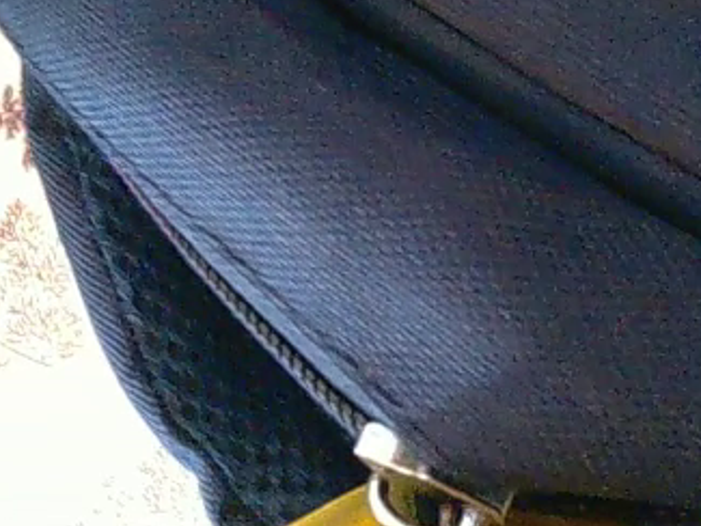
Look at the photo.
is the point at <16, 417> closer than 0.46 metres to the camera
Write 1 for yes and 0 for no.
1
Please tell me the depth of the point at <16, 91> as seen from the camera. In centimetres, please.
22.9 centimetres
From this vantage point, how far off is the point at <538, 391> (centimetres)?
7.2 centimetres
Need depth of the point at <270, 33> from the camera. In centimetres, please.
8.6 centimetres
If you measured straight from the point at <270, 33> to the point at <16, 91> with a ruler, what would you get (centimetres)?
16.5 centimetres
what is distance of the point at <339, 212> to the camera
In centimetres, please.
8.0 centimetres
